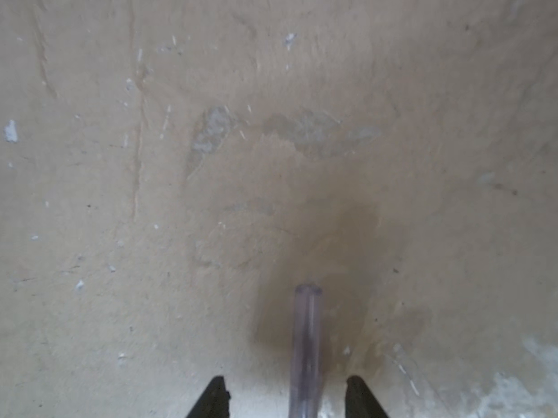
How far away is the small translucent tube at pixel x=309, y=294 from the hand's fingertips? Distance from the fingertips to the small translucent tube: 1.2 inches.
